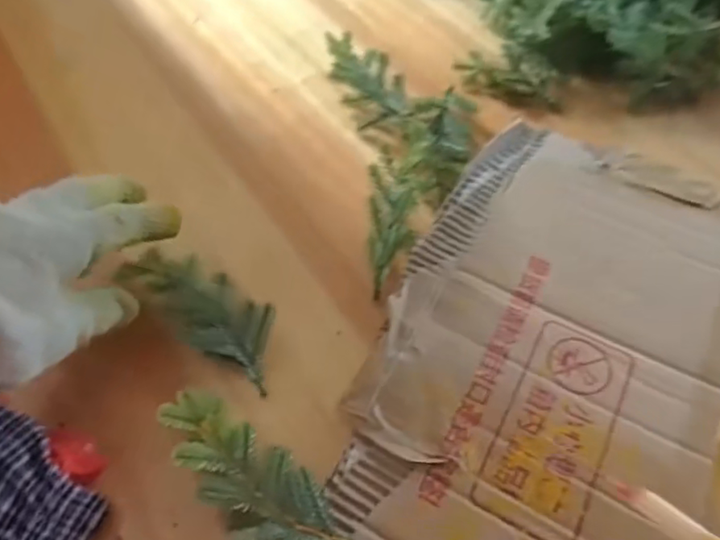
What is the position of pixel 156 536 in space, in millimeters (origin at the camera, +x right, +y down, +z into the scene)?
(-104, 136, 293)

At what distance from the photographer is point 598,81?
1.528 ft

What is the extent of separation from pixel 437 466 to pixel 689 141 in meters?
0.33

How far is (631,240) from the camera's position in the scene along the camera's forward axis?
38.2 centimetres

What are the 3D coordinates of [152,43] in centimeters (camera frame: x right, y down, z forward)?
(-19.2, -21.0, 53.0)

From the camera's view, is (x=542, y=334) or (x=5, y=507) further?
(x=542, y=334)

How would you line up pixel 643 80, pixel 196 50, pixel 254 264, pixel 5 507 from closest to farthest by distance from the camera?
pixel 5 507 → pixel 254 264 → pixel 643 80 → pixel 196 50

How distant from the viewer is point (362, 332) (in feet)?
1.18

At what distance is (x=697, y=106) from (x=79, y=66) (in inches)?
20.77

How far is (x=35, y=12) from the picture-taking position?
56.3cm

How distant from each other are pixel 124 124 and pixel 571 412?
393 millimetres

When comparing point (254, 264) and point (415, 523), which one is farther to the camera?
point (254, 264)

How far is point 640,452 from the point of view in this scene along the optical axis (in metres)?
0.30

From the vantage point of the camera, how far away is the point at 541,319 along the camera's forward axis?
1.148 ft

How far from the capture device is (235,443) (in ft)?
1.00

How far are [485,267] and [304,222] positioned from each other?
5.11 inches

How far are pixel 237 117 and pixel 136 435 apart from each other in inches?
10.44

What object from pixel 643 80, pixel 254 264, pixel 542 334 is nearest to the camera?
pixel 542 334

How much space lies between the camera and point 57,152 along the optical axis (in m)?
0.45

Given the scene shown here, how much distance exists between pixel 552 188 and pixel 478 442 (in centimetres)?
19.3

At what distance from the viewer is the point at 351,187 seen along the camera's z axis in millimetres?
423

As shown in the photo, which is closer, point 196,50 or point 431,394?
point 431,394

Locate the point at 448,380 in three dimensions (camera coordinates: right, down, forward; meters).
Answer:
(0.051, 0.063, 0.328)
